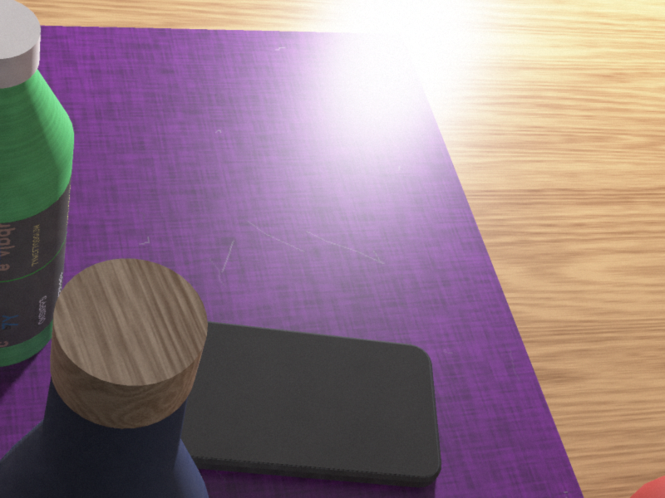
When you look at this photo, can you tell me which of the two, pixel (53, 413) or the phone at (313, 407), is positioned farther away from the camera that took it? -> the phone at (313, 407)
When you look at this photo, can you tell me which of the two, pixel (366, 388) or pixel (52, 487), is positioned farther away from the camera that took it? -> pixel (366, 388)
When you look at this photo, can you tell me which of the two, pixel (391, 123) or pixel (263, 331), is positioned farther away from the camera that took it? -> pixel (391, 123)
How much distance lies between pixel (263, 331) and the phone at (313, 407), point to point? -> 4.3 cm
